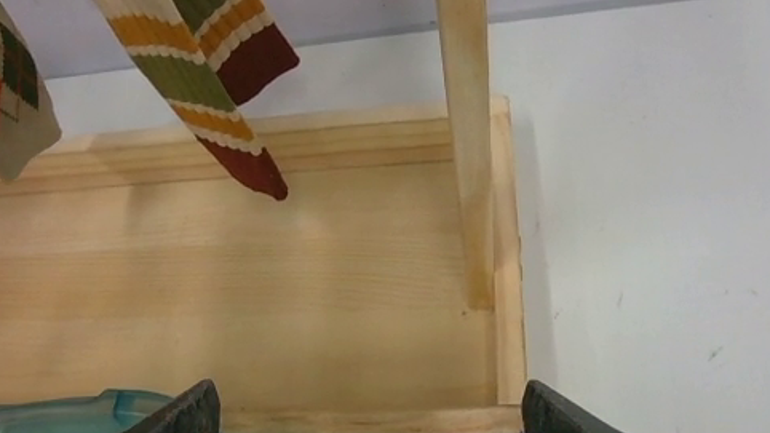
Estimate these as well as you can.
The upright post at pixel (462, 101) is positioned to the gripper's right.
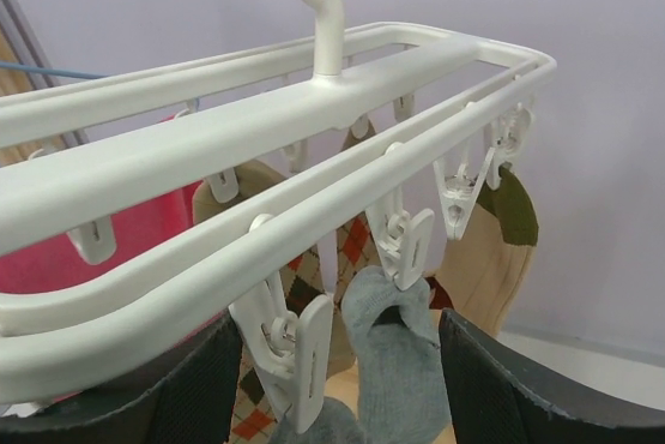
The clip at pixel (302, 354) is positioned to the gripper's left.
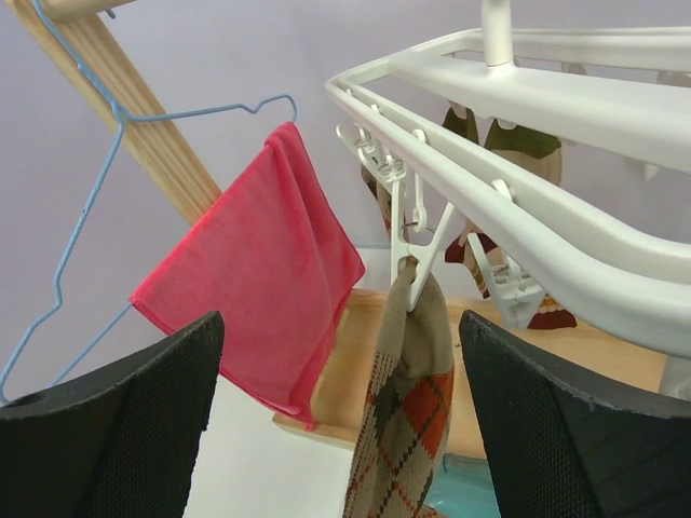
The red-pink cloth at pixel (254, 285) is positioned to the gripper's left.
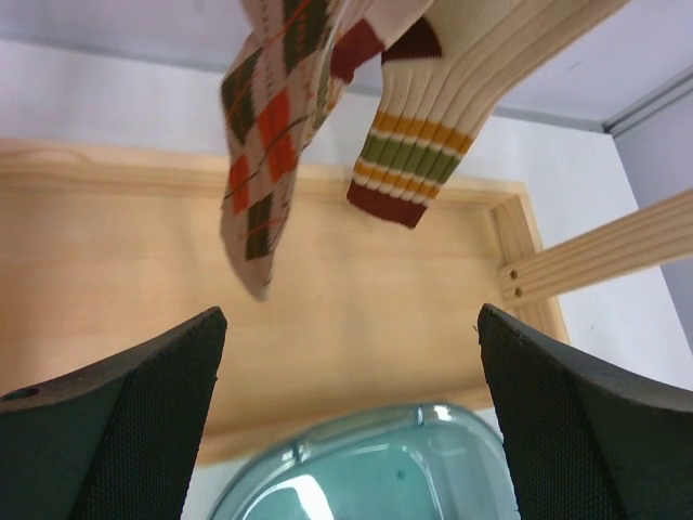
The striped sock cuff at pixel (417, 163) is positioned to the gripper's right.
